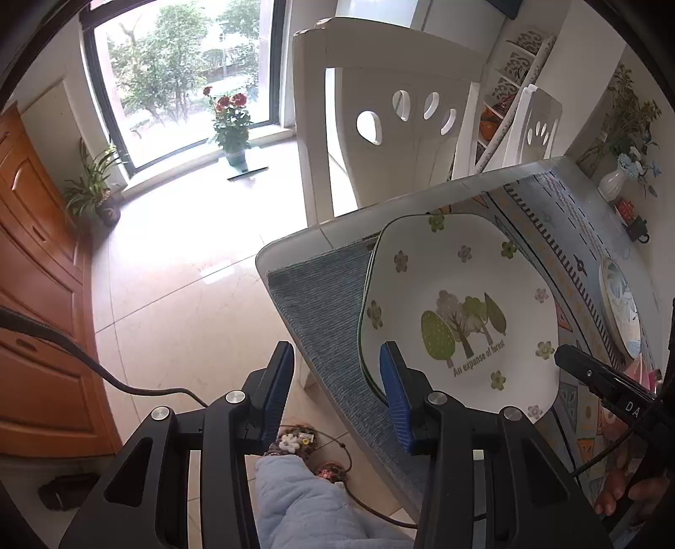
How far away does the surface at [478, 112] sit from the point where this was shot (millimetres)? A rough figure will do. Tell me briefly.
Answer: It's about 343mm away.
How far away does the surface at [218, 487] sit from the point where this was shot (millimetres)? A rough figure will do. Tell me briefly.
Answer: It's about 40mm away.
How far away does the surface at [482, 260] sit from the point where this was shot (millimetres)? A rough figure will do. Tell me briefly.
Answer: It's about 193mm away.
How far away does the surface at [255, 352] sit from the point where this was shot (millimetres)? A rough figure will do. Tell me briefly.
Answer: It's about 861mm away.
How far away does the surface at [387, 210] sit from the point where this was shot (millimetres)? A rough figure will do. Tell me briefly.
Answer: It's about 246mm away.
How far away does the surface at [492, 159] sit from the point where this was shot (millimetres)? A rough figure will do. Tell me briefly.
Answer: It's about 859mm away.
